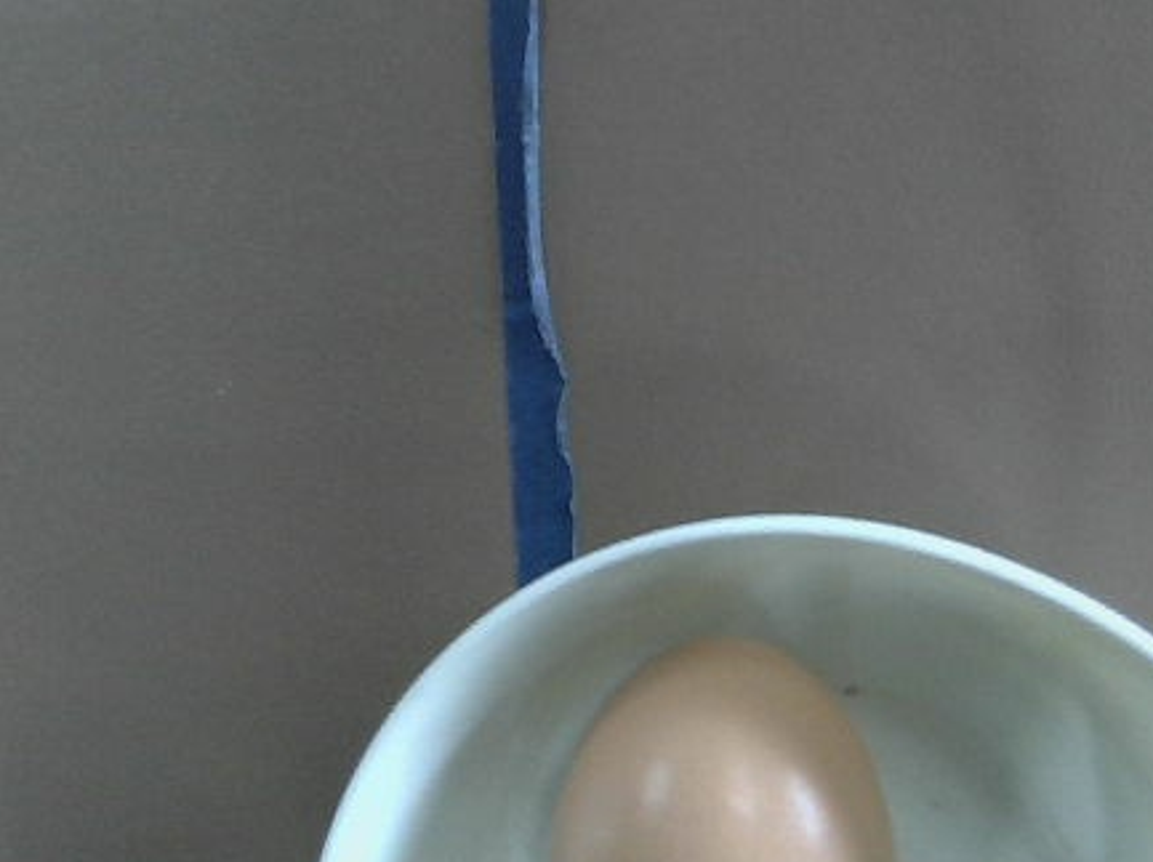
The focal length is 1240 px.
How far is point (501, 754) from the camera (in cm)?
16.3
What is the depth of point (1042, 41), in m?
0.17
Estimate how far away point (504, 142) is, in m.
0.20
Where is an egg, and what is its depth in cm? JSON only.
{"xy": [722, 802], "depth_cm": 14.4}
